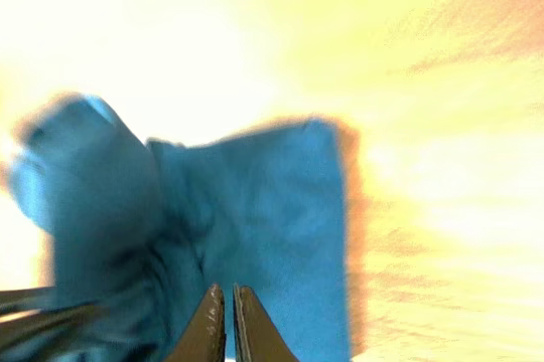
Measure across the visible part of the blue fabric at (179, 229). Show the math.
True size ~ 19.7 cm
Edges: (44, 229), (345, 229)
Size in pixels = 345 - 44 = 301 px
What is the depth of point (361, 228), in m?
0.257
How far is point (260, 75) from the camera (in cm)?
31.2
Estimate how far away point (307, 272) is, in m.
0.253
